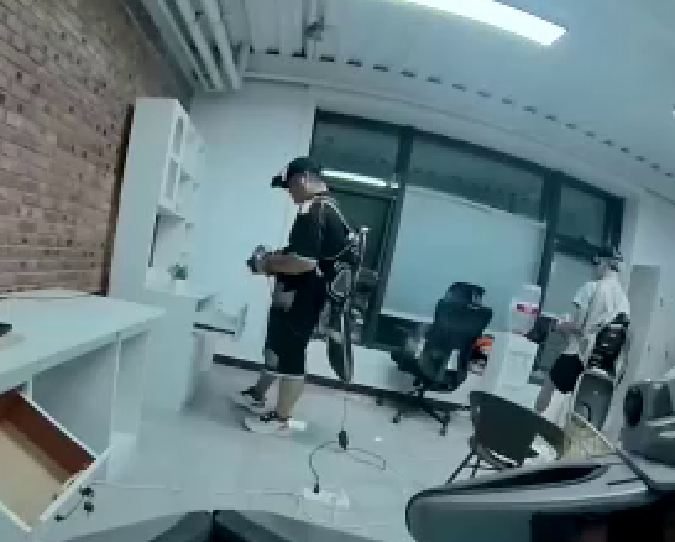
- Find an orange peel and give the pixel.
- I can't answer that: there isn't an orange peel in the photo.
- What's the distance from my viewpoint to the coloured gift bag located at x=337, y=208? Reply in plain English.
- I can't answer that: there isn't a coloured gift bag in the photo.
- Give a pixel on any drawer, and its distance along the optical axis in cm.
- x=13, y=454, 57 centimetres
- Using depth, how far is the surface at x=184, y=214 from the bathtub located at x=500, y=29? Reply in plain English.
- I can't see the bathtub here.
